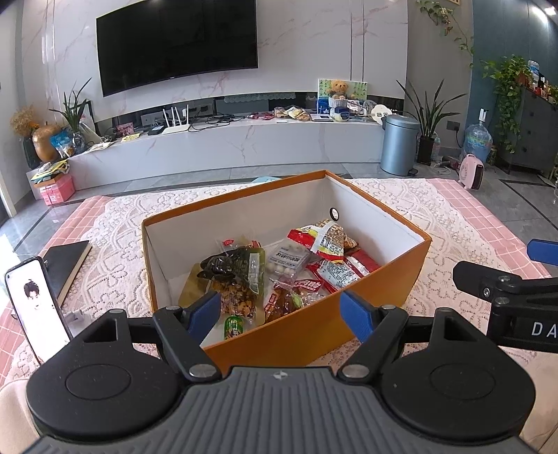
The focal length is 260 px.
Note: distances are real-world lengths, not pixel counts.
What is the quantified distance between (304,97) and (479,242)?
5.714 feet

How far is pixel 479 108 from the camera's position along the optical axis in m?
1.761

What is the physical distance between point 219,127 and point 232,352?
1673 millimetres

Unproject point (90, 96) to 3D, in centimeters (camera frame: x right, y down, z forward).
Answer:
(-155.2, -111.0, 147.9)

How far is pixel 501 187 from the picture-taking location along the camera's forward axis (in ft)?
5.254

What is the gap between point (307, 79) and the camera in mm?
1680

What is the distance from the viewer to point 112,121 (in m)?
1.683

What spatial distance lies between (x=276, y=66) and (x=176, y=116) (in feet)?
2.669

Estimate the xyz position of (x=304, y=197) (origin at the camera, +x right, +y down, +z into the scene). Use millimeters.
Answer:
(40, -57, 421)

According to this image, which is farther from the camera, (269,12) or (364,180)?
(269,12)

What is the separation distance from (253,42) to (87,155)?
1487 mm

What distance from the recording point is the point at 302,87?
1710 mm

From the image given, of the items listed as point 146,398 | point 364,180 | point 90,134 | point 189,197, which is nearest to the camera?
point 146,398

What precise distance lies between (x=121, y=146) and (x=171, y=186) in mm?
540

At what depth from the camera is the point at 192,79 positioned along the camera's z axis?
5.186 feet

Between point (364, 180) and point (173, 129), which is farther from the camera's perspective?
point (173, 129)

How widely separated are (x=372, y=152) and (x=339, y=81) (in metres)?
0.589

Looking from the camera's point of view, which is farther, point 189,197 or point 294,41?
point 294,41

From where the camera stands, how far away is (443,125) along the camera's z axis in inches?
76.10

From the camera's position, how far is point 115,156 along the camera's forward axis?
1607 millimetres

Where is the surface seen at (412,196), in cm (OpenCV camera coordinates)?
(33.0, -9.1, 58.5)

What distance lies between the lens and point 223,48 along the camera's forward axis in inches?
55.23

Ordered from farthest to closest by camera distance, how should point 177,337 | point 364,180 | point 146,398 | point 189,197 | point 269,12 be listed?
point 269,12, point 364,180, point 189,197, point 177,337, point 146,398
